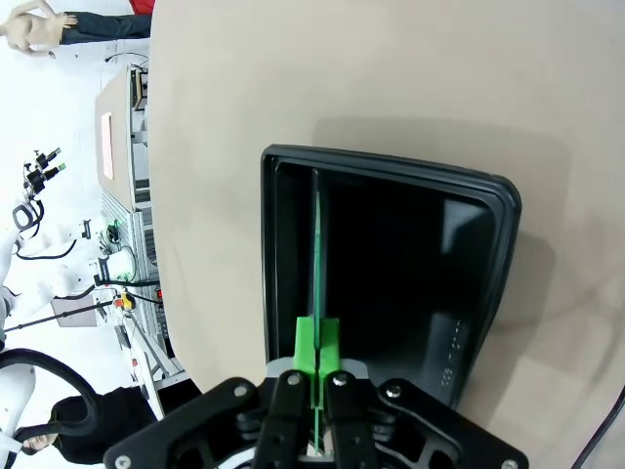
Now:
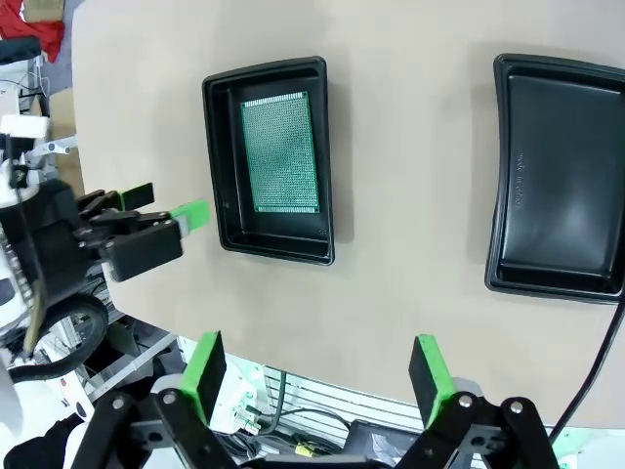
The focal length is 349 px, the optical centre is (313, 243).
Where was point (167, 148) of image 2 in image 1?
[229, 221]
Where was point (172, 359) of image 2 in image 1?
hidden
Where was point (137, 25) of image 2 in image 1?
[207, 27]
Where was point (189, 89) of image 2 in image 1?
[260, 144]
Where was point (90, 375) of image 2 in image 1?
[169, 356]
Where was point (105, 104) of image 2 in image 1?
[172, 128]
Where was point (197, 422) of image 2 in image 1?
on the gripper
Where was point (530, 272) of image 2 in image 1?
out of view
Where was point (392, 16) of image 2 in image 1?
out of view
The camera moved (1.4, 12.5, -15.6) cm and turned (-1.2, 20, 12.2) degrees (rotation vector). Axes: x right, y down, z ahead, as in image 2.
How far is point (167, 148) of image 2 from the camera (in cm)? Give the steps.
Same point in image 1: (229, 221)
Lens distortion: too large to triangulate
Estimated depth ≈ 41.2 cm
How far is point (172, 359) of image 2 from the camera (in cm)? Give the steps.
Same point in image 1: hidden, so can't triangulate
Estimated depth ≈ 224.3 cm
